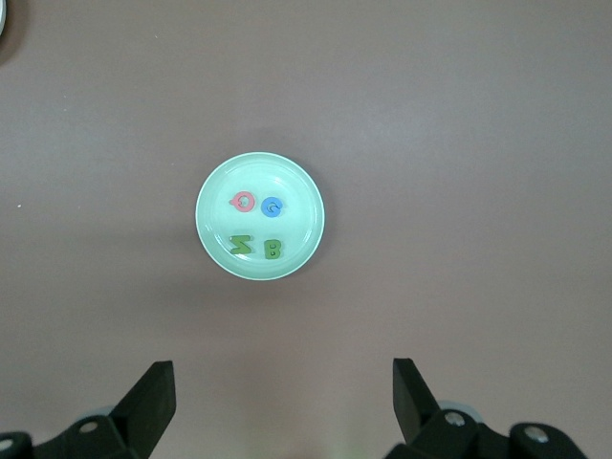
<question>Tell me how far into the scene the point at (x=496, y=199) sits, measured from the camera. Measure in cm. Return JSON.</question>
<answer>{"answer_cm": 58.0}</answer>
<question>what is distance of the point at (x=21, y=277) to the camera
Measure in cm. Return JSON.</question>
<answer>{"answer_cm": 62.0}</answer>
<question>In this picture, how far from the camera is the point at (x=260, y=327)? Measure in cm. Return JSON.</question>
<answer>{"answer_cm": 62.2}</answer>
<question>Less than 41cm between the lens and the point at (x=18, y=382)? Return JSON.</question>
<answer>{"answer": false}</answer>
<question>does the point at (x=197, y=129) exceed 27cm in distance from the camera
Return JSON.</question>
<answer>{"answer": true}</answer>
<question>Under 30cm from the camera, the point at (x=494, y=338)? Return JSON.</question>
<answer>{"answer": false}</answer>
